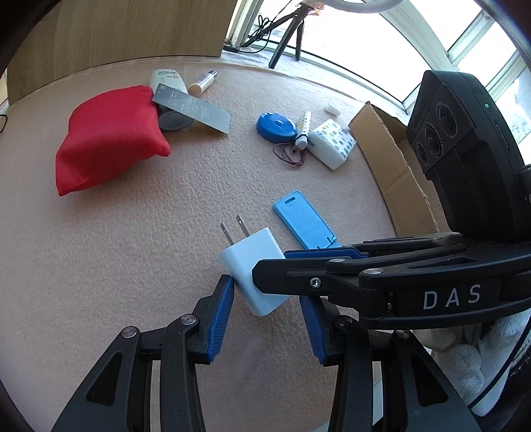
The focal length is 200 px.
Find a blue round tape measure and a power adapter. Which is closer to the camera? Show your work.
Blue round tape measure: at (275, 128), depth ≈ 22.3 cm
Power adapter: at (238, 260), depth ≈ 11.3 cm
Depths: 11.3 < 22.3
Closer to the camera: power adapter
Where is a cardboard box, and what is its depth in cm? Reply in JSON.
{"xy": [412, 200], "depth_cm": 21.6}
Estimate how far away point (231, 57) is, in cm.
32.7
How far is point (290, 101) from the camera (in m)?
0.295
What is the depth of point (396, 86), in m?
0.652
